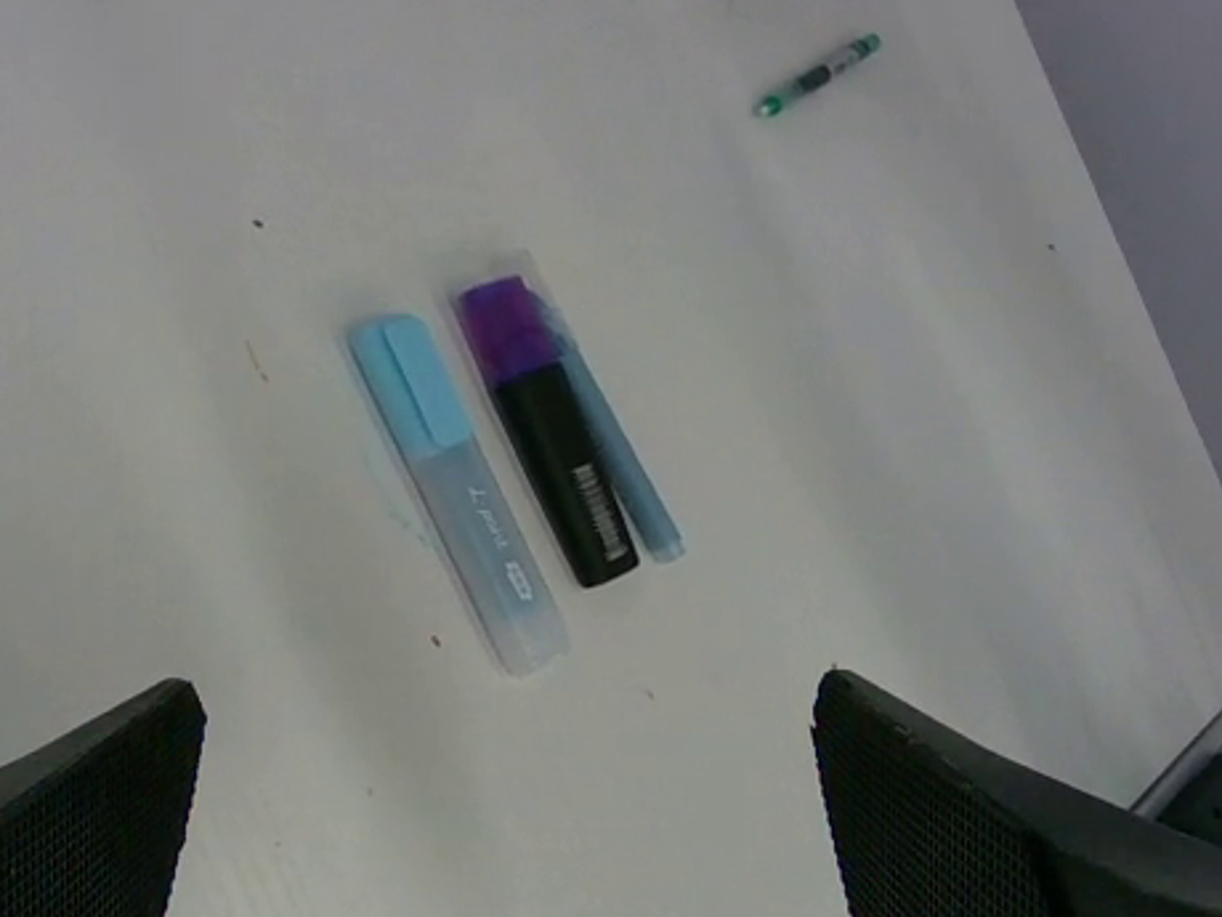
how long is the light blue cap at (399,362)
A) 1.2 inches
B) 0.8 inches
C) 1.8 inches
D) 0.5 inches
C) 1.8 inches
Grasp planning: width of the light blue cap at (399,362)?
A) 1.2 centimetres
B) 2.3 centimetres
B) 2.3 centimetres
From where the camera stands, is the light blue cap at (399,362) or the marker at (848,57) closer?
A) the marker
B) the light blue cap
B) the light blue cap
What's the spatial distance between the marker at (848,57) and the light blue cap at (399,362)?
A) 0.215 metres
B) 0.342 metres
B) 0.342 metres
